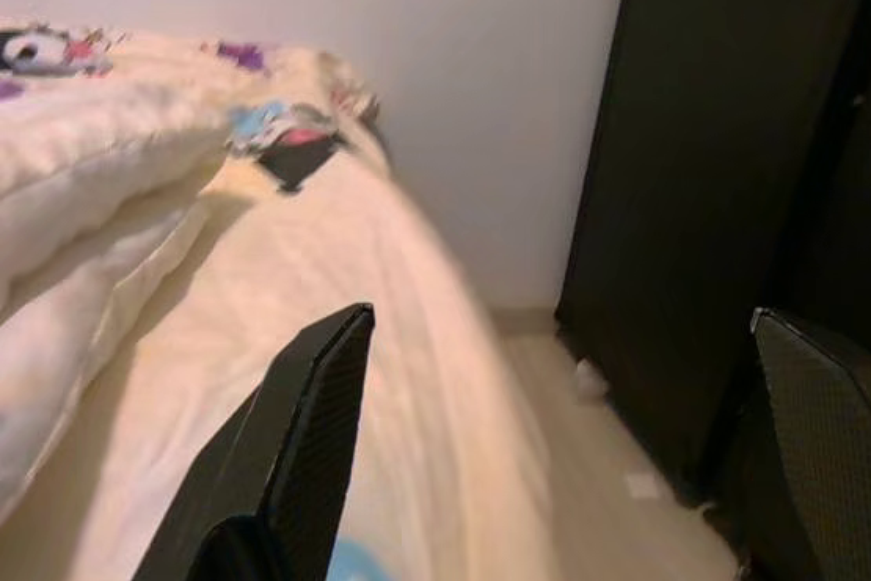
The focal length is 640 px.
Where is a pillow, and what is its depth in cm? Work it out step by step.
Pixel: (68, 316)
Edge pixels: (15, 287), (112, 353)
Size in pixels = sqrt((112 - 15)**2 + (353 - 287)**2) = 117 px
Real size ~ 4.2 cm
Depth = focal length * real size / size in pixels = 640 * 4.2 / 117 = 23.0 cm
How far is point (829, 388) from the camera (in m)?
0.087
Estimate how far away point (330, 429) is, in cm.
8.5
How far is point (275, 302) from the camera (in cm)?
32.4
